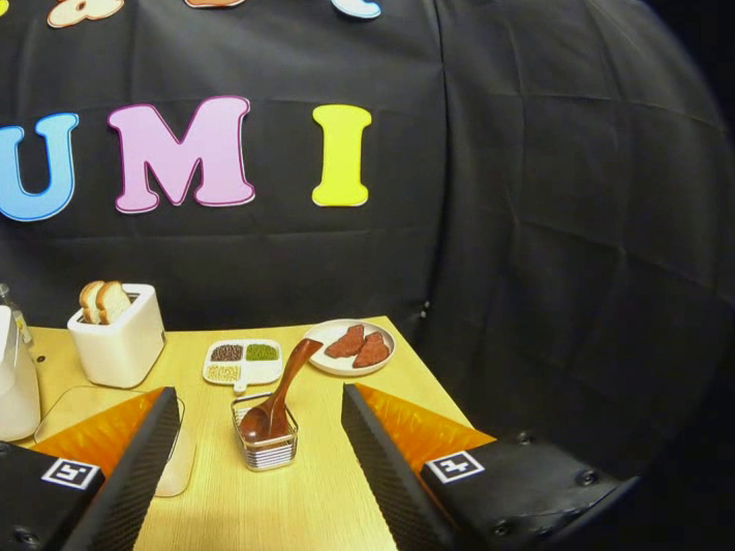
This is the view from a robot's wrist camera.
> depth check: the spot at pixel (226, 25) beyond the spot at pixel (29, 439)?
A) No B) Yes
B)
> Depth reading at the spot at pixel (132, 191)?
A) 62.5 centimetres B) 30.4 centimetres
A)
> What is the depth value of the spot at pixel (282, 85)?
A) 9.7 centimetres B) 35.5 centimetres C) 18.5 centimetres D) 68.0 centimetres
D)
> What depth does the camera see the spot at pixel (338, 111) at?
A) 48.7 centimetres B) 185.8 centimetres C) 76.1 centimetres D) 118.9 centimetres
C)
> Between the spot at pixel (284, 266) and the spot at pixel (14, 407), which is further from where the shot was taken?
A) the spot at pixel (14, 407) B) the spot at pixel (284, 266)
B)
> how far is the spot at pixel (132, 191) from the spot at pixel (284, 266) in real life
A) 93.6 centimetres B) 193.5 centimetres C) 45.3 centimetres
C)
> Could you tell me how far apart the spot at pixel (226, 25) and the spot at pixel (282, 85) really are?
A) 25.3 centimetres B) 65.7 centimetres C) 40.7 centimetres
A)
